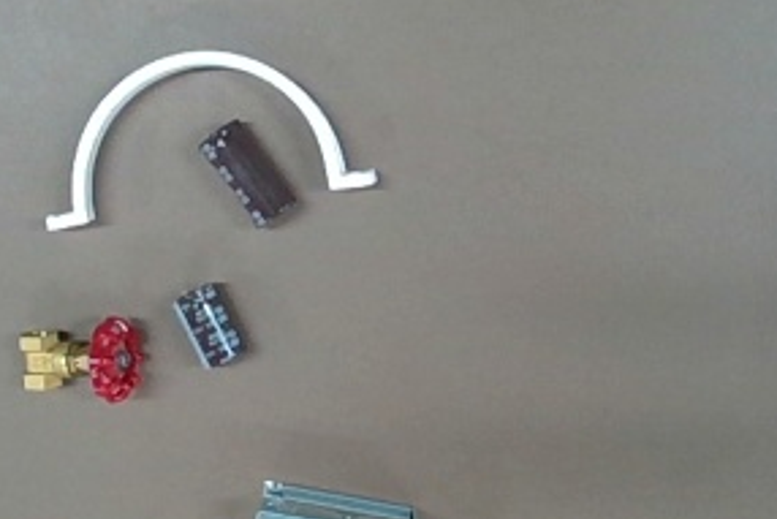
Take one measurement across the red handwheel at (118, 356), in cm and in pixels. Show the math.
Real size ≈ 5.1 cm
Opposite edges: (118, 316), (118, 400)
Apparent size = 400 − 316 = 84 px
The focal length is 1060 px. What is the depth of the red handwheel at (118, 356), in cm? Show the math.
Depth = focal length × real size / apparent size = 1060 × 5.1 / 84 = 64.4 cm
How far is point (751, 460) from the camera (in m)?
0.67
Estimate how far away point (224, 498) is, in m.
0.68
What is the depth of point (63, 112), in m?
0.65
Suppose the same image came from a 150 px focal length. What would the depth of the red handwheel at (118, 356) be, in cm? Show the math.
Depth = focal length × real size / apparent size = 150 × 5.1 / 84 = 9.1 cm
